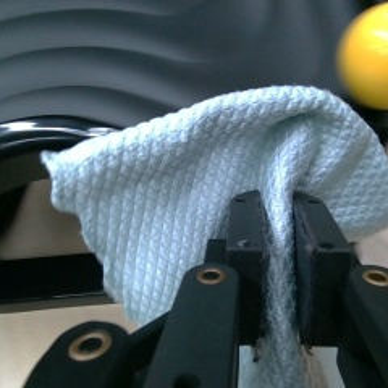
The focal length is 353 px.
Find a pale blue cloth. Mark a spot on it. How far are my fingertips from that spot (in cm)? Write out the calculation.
Where the fingertips would meet: at (266, 214), depth: about 11.2 cm
Pale blue cloth: at (220, 194), depth: about 10.0 cm
Forward = object depth - fingertip depth = 10.0 - 11.2 = -1.2 cm
Right of the fingertips: about -1.4 cm
Down from the fingertips: about -0.6 cm
Straight-line distance = sqrt(forward^2 + right^2 + down^2) = sqrt((-1.2)^2 + (-1.4)^2 + (-0.6)^2) = 1.9 cm
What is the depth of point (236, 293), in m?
0.064
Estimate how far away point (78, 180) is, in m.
0.085
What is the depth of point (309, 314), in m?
0.074
